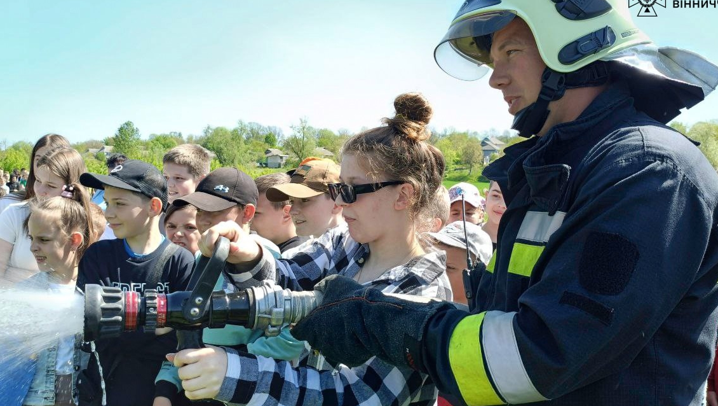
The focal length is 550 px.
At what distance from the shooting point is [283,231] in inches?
222

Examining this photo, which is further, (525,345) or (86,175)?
(86,175)

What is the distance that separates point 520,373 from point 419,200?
155 centimetres

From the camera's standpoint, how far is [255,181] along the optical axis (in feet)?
21.1

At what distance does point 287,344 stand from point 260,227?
2.95 meters

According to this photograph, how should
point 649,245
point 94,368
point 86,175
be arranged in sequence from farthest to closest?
point 86,175
point 94,368
point 649,245

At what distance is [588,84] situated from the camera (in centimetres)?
212

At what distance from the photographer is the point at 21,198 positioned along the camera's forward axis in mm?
5939

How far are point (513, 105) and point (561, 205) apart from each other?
0.63 m

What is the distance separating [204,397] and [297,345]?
0.89 m

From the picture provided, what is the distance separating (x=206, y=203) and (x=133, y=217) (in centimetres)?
62

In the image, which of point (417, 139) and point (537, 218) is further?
point (417, 139)

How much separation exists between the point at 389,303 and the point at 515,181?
708mm

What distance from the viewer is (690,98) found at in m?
2.11

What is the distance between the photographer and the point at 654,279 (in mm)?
1513

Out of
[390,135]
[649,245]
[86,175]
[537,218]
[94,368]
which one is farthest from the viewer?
[86,175]

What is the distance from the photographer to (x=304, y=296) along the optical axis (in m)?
2.20

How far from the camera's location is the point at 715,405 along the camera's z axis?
506 centimetres

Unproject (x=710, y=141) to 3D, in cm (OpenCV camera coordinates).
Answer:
(4833, -843, 7587)

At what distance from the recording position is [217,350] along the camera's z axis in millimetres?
2022

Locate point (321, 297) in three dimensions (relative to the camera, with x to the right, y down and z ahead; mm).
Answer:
(-154, 383, 2234)

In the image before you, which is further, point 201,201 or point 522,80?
point 201,201

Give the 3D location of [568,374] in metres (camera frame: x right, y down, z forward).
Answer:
(0.59, 0.49, 1.57)
